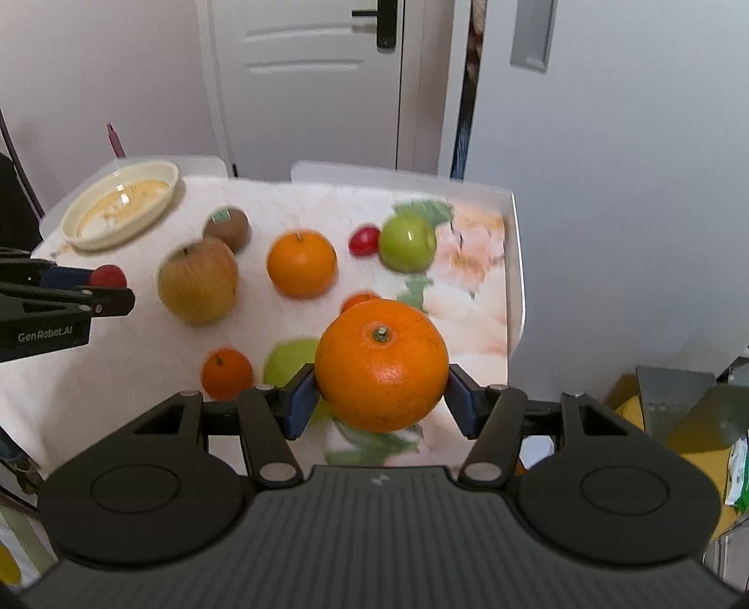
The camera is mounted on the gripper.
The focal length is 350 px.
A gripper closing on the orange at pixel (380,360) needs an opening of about 0.048 m.
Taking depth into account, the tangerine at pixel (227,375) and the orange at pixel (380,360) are 0.147 m apart.
